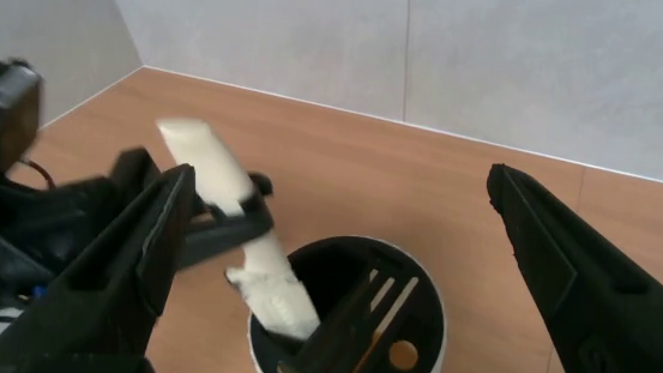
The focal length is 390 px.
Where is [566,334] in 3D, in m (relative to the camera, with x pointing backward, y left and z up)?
(-0.090, -0.053, -0.033)

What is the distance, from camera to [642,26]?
470 millimetres

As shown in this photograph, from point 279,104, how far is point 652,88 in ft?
2.09

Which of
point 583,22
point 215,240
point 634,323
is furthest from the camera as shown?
point 583,22

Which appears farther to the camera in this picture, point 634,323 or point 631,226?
point 631,226

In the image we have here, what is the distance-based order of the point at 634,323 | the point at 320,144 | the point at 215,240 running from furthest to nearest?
the point at 320,144 → the point at 215,240 → the point at 634,323

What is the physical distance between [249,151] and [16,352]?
2.340 ft

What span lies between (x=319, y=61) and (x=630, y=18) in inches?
18.40

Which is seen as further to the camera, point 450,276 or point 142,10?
point 142,10

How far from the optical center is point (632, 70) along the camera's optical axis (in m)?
0.50

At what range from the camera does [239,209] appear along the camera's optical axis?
23.6 centimetres

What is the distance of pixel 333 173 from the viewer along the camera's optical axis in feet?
2.25

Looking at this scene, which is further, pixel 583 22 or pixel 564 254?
pixel 583 22

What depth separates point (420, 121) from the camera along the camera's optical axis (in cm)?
71.9

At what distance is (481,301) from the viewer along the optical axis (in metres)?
0.48

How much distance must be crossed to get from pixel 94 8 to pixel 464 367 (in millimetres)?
1036

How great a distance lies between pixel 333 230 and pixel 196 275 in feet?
0.68

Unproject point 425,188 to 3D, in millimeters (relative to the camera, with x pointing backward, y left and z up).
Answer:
(-635, -149, -3)

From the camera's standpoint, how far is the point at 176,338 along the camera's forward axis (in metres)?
0.47

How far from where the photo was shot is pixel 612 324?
0.08 metres

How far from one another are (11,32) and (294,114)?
23.91 inches

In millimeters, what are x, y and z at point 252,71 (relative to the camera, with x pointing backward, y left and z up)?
(-858, 178, 257)

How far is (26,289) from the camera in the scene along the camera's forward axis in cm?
22.6
